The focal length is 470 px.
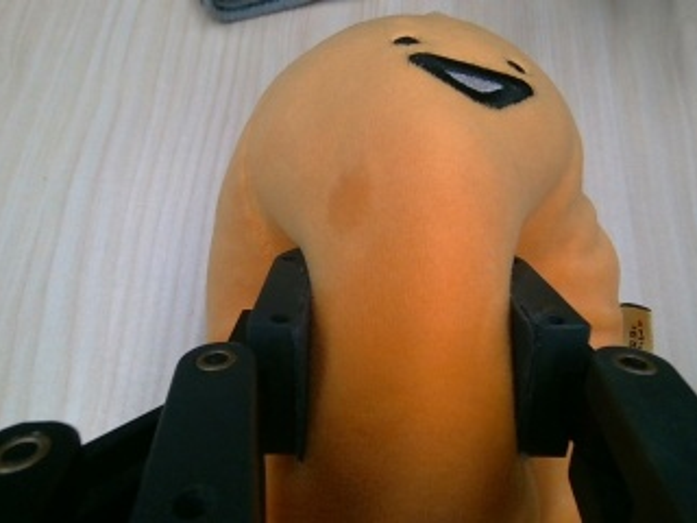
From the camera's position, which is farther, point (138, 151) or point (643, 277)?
point (138, 151)

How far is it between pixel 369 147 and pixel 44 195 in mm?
199

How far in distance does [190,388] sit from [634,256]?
0.671 ft

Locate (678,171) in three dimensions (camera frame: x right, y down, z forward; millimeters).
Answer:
(155, -42, 218)

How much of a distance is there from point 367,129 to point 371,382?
0.05 metres

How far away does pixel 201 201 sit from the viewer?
0.717 feet

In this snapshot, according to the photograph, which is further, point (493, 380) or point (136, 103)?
point (136, 103)

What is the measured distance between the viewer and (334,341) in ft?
0.27

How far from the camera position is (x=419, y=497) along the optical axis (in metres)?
0.07

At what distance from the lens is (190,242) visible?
212 millimetres

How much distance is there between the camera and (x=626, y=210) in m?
0.21

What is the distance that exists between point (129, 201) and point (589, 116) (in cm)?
22.4

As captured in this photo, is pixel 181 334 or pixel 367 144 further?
pixel 181 334

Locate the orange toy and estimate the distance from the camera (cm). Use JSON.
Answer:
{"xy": [417, 219], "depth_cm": 8.1}

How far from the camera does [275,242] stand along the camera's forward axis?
0.372ft

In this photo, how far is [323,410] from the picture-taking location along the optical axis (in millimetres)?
82

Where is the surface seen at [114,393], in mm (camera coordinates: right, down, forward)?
(-94, 53, 191)

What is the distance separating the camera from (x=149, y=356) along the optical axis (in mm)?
195
